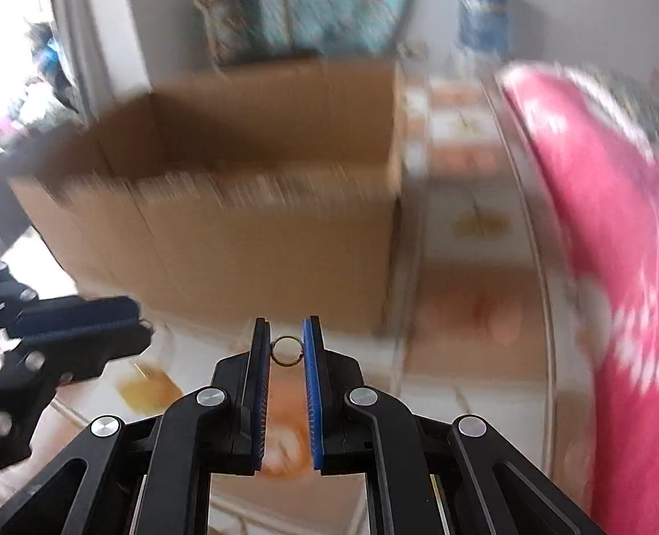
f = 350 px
Camera distance of pixel <151, 134>? Roughly is fine. Don't use digits.

Thirty-six centimetres

How far is pixel <556, 383> from me, looking through this camera? Roughly is fine. Don't use digits.

Seventeen centimetres

How far back from the lens is pixel <158, 240>? Roughly is fine. Don't use digits.

Nineteen centimetres

Pixel <416, 7> is how far from the camera? Roughly is fine. Don't use digits.

One hundred thirty-two centimetres

Between pixel <556, 383> and pixel <53, 178>, what's the distance? Roughly is fine. Don't use digits.

Forty-two centimetres

